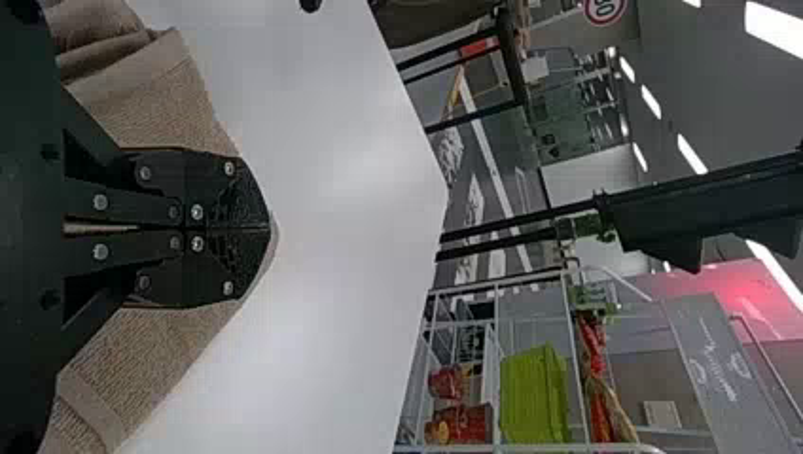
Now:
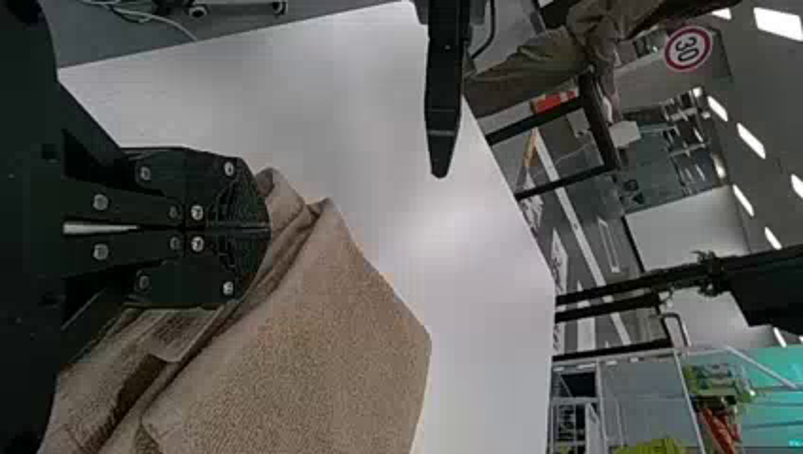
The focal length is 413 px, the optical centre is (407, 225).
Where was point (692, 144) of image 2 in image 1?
[603, 103]
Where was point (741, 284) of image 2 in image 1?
[620, 215]
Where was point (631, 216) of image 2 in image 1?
[546, 168]
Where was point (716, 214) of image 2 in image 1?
[618, 169]
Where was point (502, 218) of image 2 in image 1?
[393, 111]
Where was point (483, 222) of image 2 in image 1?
[369, 107]
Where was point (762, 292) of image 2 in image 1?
[636, 223]
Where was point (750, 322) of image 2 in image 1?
[625, 249]
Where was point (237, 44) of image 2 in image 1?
out of view
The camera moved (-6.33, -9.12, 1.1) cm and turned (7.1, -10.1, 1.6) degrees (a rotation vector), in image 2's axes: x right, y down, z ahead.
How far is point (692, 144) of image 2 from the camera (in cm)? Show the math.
In image 1: (603, 103)
Lens distortion: small
With the camera's turn undone = (603, 103) rotated by (-7.1, 10.1, -1.6) degrees = (690, 140)
Parallax in y = 140 − 144 = -4 px, too small to triangulate
Estimated depth ≈ 839.6 cm
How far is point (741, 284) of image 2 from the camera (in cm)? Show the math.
In image 1: (620, 215)
Lens distortion: small
With the camera's turn undone = (620, 215) rotated by (-7.1, 10.1, -1.6) degrees = (724, 261)
Parallax in y = 261 − 284 = -23 px
Pixels from centre = 261 − 225 = 36 px
Depth = (focal length × move down − pixels from centre × move ahead) / parallax = (413 × (-9.12) − 36 × 1.1) / (-23) = (-3766.56 − 39.6) / (-23) = -3806.16 / (-23) = 165.5 cm
